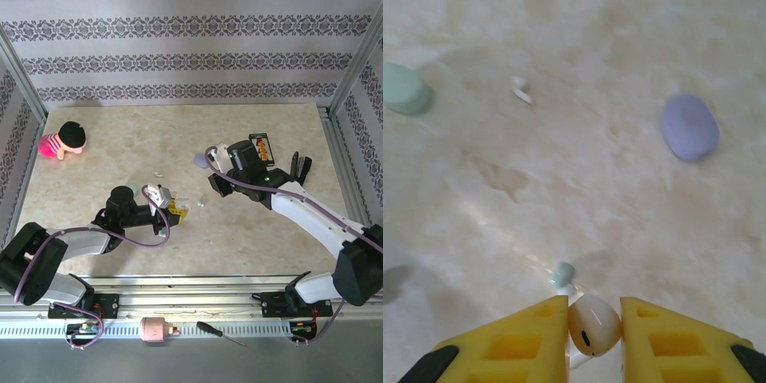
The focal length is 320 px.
Q: the depth at the white earbud seen at (594, 321)?
A: 82 millimeters
Q: the depth at the spot at (435, 176)?
A: 299 millimeters
Q: the depth at the spot at (582, 283)?
A: 254 millimeters
Q: the depth at the spot at (648, 298)?
A: 246 millimeters
Q: the depth at the spot at (410, 277)?
A: 270 millimeters
Q: the depth at the spot at (555, 21)?
A: 348 millimeters
Q: How far from the camera would you say the spot at (719, 197) is?
A: 267 millimeters
